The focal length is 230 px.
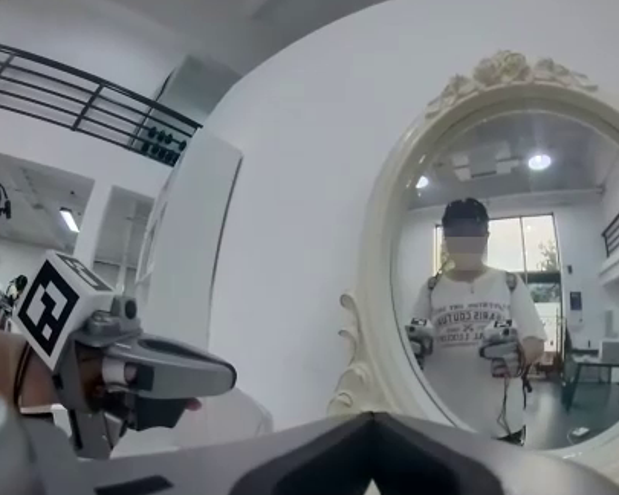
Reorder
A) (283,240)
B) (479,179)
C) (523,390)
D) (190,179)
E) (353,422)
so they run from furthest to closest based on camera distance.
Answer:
(190,179) > (283,240) > (479,179) > (523,390) > (353,422)

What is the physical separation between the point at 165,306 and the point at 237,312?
320mm

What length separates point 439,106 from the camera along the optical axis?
36.0cm

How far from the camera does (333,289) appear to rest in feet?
1.566

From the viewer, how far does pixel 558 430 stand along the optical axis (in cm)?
11.6

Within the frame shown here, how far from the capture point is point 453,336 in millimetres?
266

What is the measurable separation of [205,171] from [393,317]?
103.6 cm

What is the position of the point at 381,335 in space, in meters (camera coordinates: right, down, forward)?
(0.101, 0.127, 0.306)

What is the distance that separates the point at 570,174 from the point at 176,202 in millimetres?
1177

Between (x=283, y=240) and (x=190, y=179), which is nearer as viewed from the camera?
(x=283, y=240)

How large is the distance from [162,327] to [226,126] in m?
1.537

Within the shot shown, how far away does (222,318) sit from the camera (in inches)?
32.97

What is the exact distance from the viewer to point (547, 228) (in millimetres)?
220

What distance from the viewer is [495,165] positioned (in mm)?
305

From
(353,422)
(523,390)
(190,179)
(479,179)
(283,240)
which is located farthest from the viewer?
(190,179)

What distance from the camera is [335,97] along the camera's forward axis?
0.730 metres

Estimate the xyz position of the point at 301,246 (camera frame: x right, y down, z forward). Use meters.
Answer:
(-0.020, -0.002, 0.597)

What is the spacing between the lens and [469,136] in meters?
0.349

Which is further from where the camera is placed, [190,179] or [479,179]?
[190,179]

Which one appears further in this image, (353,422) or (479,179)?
(479,179)

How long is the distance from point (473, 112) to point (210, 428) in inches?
43.74

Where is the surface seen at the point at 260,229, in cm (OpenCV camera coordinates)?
(-15.9, -5.8, 78.3)

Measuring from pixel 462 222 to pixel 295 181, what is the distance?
19.97 inches
